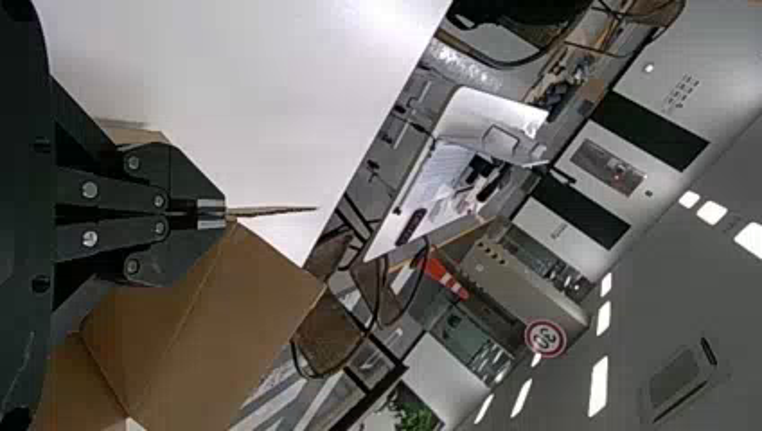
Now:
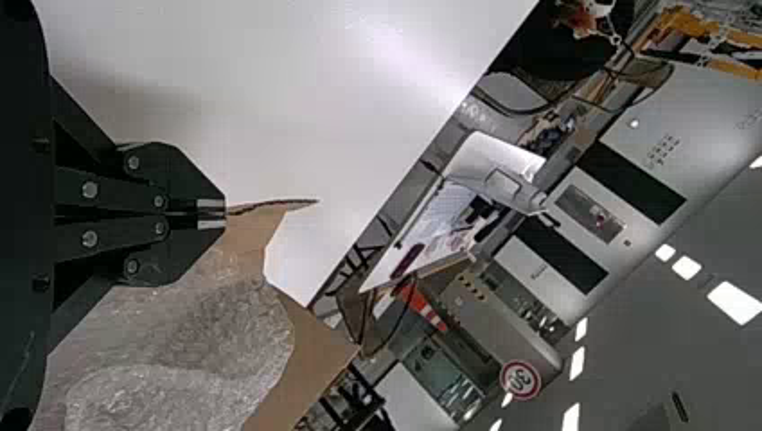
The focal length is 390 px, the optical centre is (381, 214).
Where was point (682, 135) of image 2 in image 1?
[701, 75]
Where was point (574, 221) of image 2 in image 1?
[591, 176]
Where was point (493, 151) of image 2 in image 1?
[486, 107]
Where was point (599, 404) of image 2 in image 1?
[628, 355]
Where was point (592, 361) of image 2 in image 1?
[618, 314]
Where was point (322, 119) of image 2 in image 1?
[272, 77]
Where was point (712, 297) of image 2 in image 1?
[739, 239]
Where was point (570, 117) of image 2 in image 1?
[578, 68]
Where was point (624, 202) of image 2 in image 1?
[643, 151]
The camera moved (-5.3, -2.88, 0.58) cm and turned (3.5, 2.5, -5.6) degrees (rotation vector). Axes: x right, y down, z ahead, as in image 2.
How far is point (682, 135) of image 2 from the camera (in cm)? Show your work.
Same point in image 1: (701, 75)
Lens distortion: small
With the camera's turn undone = (701, 75) rotated by (-3.5, -2.5, 5.6) degrees = (679, 135)
Parallax in x = 679 − 682 = -3 px, too small to triangulate
Depth by eye ≈ 769.7 cm
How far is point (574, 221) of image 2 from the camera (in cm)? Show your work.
Same point in image 1: (591, 176)
Lens distortion: small
With the camera's turn undone = (591, 176) rotated by (-3.5, -2.5, 5.6) degrees = (571, 220)
Parallax in x = 571 − 574 = -3 px, too small to triangulate
Depth by eye ≈ 891.3 cm
